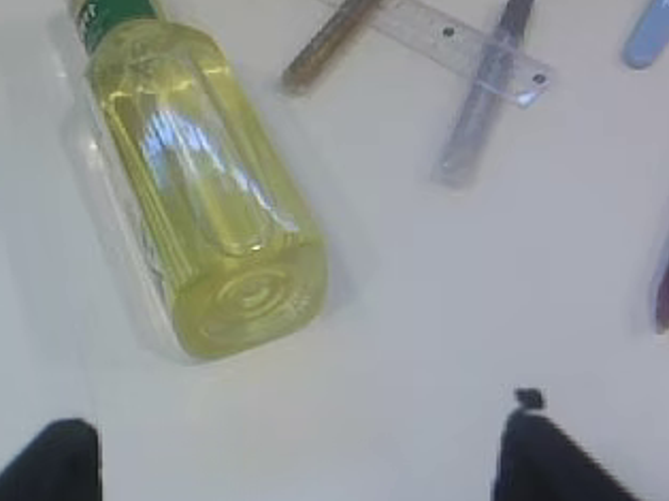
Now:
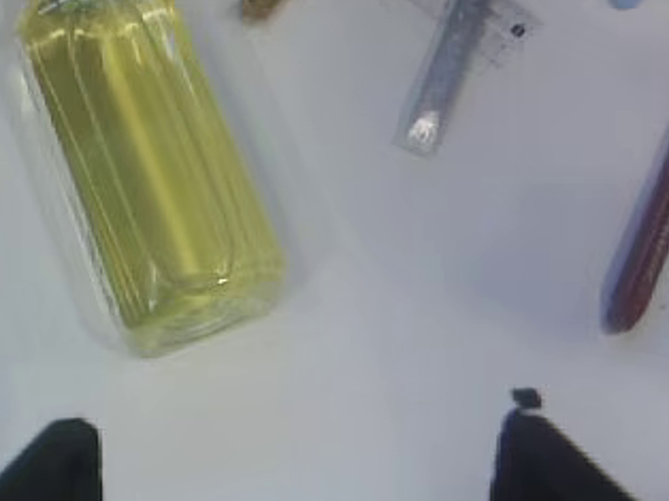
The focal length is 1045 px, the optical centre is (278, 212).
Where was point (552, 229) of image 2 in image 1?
[590, 243]
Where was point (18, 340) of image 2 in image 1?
[77, 351]
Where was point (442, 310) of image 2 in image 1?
[486, 314]
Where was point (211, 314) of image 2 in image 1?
[256, 298]
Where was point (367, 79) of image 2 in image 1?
[402, 130]
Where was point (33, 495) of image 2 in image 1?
on the gripper
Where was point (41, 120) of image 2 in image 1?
[105, 174]
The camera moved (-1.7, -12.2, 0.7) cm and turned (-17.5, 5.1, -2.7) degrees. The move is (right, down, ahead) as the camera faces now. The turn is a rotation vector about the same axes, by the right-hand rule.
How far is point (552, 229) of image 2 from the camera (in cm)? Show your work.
Same point in image 1: (590, 243)
Lens distortion: small
With the camera's turn undone = (590, 243) rotated by (17.5, -5.1, 2.7) degrees = (506, -68)
Disparity in y = -68 - 229 = -297 px
Pixels from centre = -68 - 212 = -280 px
Depth = (focal length * move down - pixels from centre * move ahead) / disparity = (1045 * (-12.2) - (-280) * 0.7) / (-297) = (-12749 - (-196)) / (-297) = -12553 / (-297) = 42.3 cm
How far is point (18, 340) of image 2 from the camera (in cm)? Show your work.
Same point in image 1: (77, 351)
Lens distortion: small
With the camera's turn undone = (77, 351) rotated by (17.5, -5.1, 2.7) degrees = (-23, 16)
Disparity in y = 16 - 340 = -324 px
Pixels from centre = 16 - 212 = -196 px
Depth = (focal length * move down - pixels from centre * move ahead) / disparity = (1045 * (-12.2) - (-196) * 0.7) / (-324) = (-12749 - (-137.2)) / (-324) = -12611.8 / (-324) = 38.9 cm
